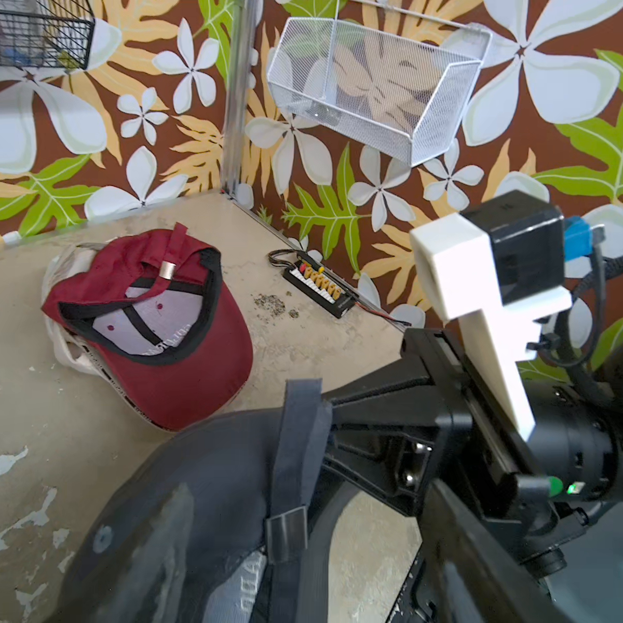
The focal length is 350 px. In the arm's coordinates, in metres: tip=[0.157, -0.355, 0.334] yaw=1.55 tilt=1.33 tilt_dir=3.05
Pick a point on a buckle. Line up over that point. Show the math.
Buckle: pixel (285, 531)
Going straight down, the gripper lands at: (259, 588)
Offset right in the picture: about 0.006 m
Offset up in the picture: about 0.013 m
Picture right, in the arm's axes = (cos(yaw), sin(yaw)) = (cos(1.55), sin(1.55)) = (0.021, 1.000)
Picture up, in the arm's axes = (-sin(yaw), cos(yaw)) = (-1.000, 0.021)
Move = offset right * picture right + offset up * picture up = 0.006 * (0.021, 1.000) + 0.013 * (-1.000, 0.021) = (-0.013, 0.006) m
Goal = tip + move = (0.157, -0.355) + (-0.013, 0.006) = (0.144, -0.349) m
Length of the move = sqrt((-0.013)^2 + 0.006^2) = 0.014 m
Lined up before moving (within 0.02 m)? 0.014 < 0.02, so yes
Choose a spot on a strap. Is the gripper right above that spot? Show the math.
Strap: pixel (295, 432)
Going straight down, the gripper lands at: (259, 588)
Offset right in the picture: about 0.003 m
Offset up in the picture: about 0.042 m
Picture right, in the arm's axes = (cos(yaw), sin(yaw)) = (cos(1.55), sin(1.55)) = (0.021, 1.000)
Picture up, in the arm's axes = (-sin(yaw), cos(yaw)) = (-1.000, 0.021)
Move = offset right * picture right + offset up * picture up = 0.003 * (0.021, 1.000) + 0.042 * (-1.000, 0.021) = (-0.042, 0.004) m
Goal = tip + move = (0.157, -0.355) + (-0.042, 0.004) = (0.115, -0.351) m
Length of the move = sqrt((-0.042)^2 + 0.004^2) = 0.042 m
Lined up (within 0.02 m)? 0.042 >= 0.02, so no
